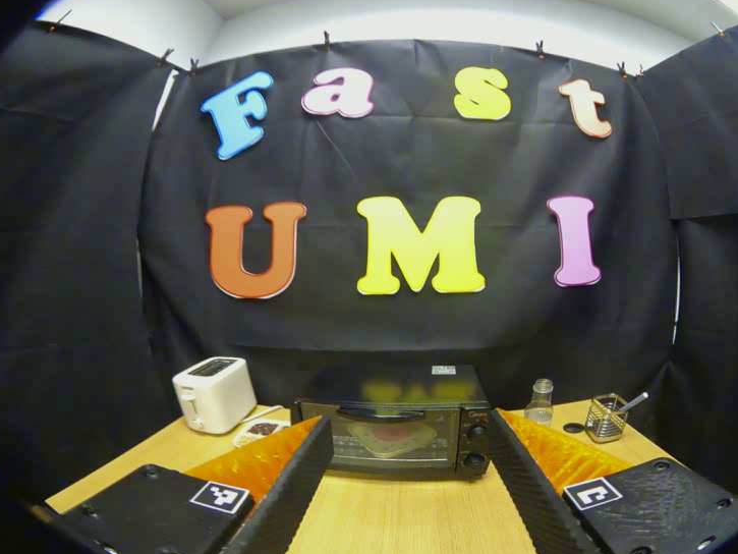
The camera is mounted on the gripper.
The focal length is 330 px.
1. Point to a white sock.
I can't find the white sock in this picture.
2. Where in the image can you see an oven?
x=396, y=432
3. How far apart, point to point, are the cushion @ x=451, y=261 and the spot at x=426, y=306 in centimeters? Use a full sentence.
I don't see a cushion.
